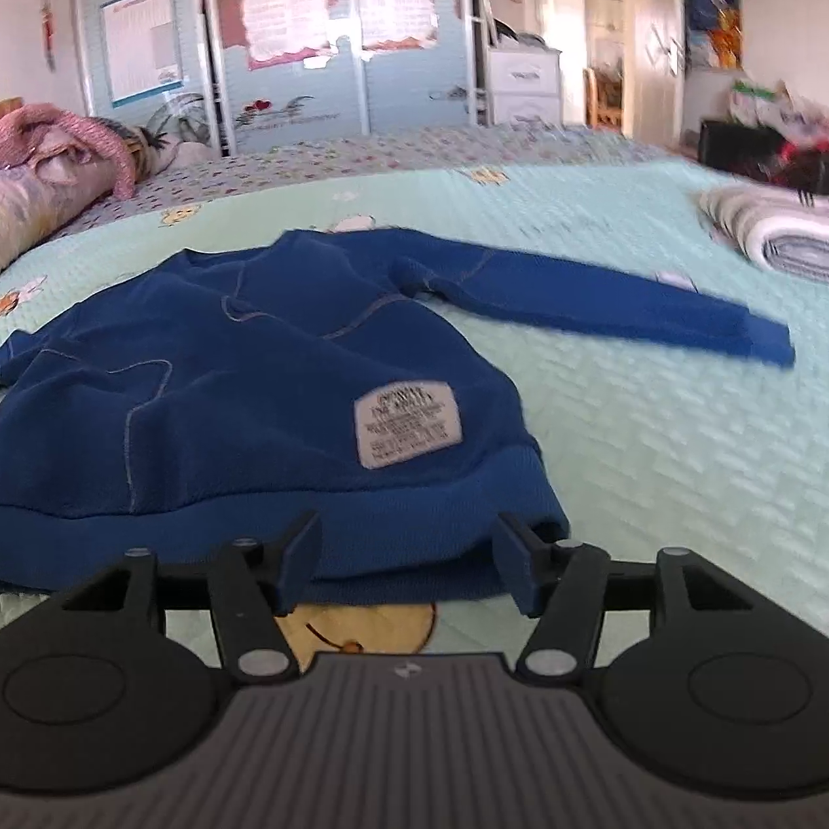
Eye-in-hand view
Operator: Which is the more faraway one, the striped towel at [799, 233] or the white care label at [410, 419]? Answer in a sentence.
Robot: Between the white care label at [410, 419] and the striped towel at [799, 233], the one that lies farther from the camera is the striped towel.
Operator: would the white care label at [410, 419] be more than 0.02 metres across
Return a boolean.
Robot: True
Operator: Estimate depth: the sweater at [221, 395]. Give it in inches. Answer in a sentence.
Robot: The depth of the sweater at [221, 395] is 11.8 inches.
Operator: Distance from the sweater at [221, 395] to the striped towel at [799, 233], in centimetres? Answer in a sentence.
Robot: The actual distance between the striped towel at [799, 233] and the sweater at [221, 395] is close to 60.6 centimetres.
